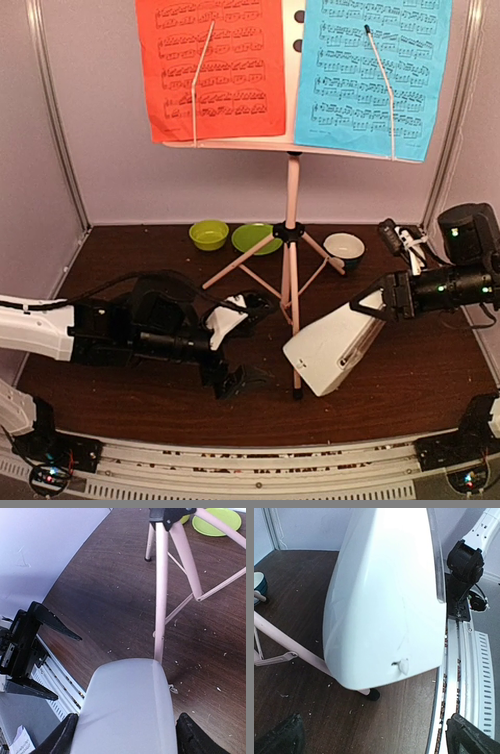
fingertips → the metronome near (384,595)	83 mm.
